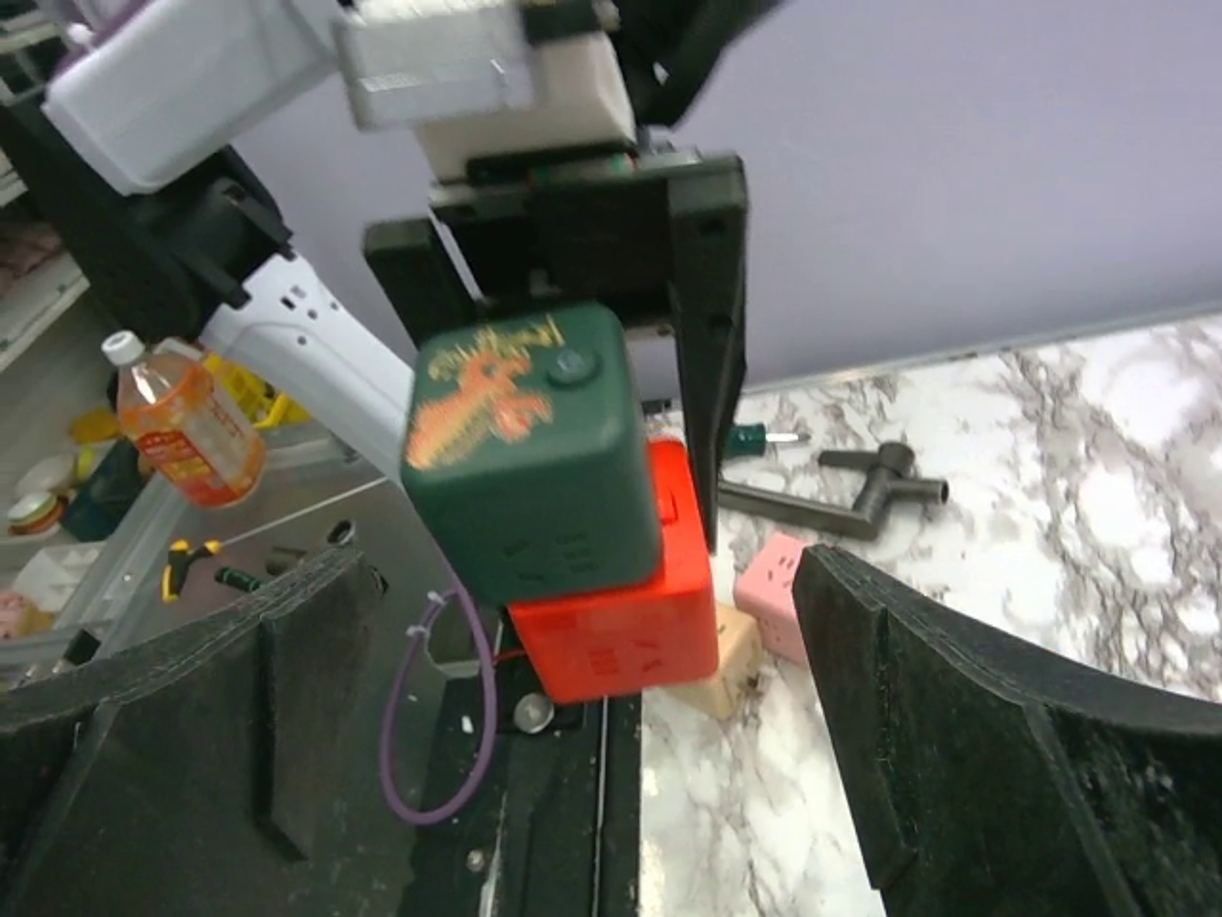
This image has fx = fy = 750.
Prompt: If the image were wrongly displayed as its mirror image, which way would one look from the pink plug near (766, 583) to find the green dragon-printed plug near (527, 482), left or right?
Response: right

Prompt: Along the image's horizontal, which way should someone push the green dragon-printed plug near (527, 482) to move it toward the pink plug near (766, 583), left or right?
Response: right

